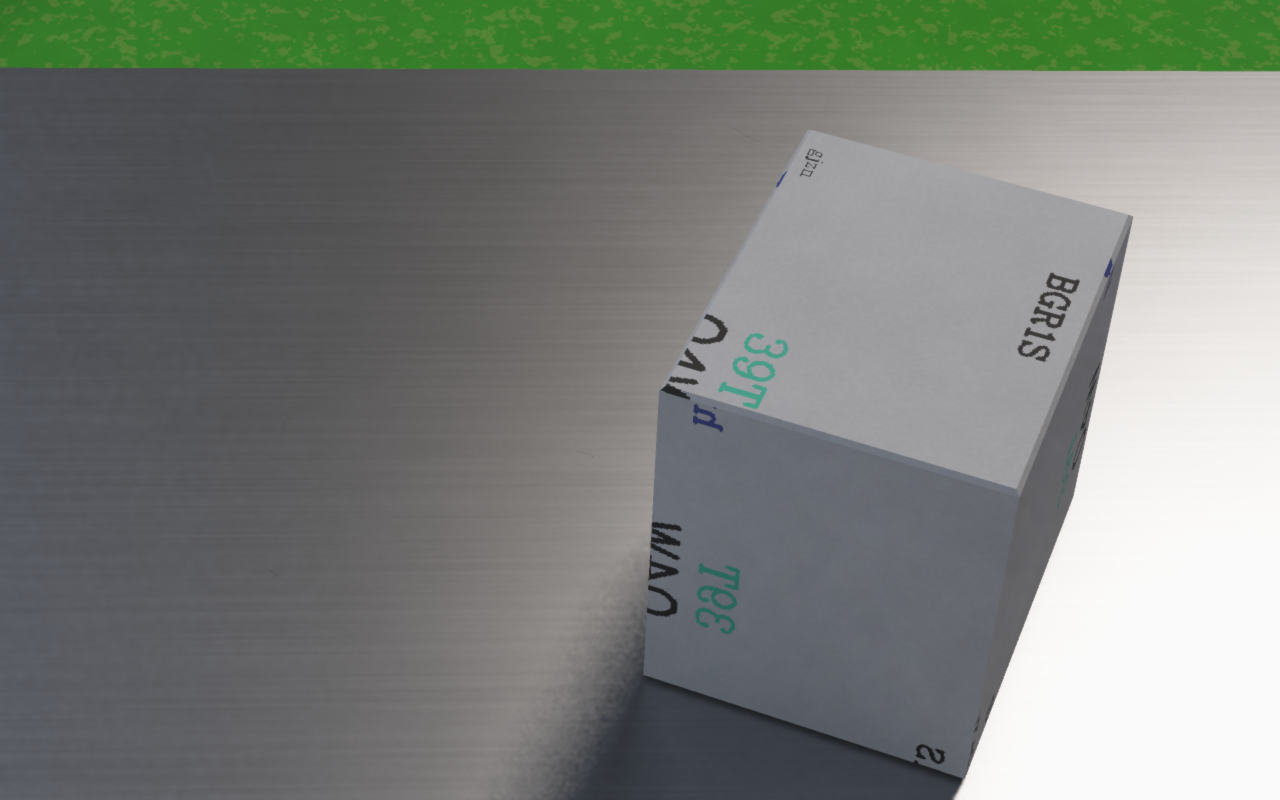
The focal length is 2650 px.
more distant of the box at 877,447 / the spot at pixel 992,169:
the spot at pixel 992,169
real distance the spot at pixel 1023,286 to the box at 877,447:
5 centimetres
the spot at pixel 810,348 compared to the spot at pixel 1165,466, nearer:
the spot at pixel 810,348
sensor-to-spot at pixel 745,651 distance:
45 centimetres
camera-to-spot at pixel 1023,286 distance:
44 centimetres
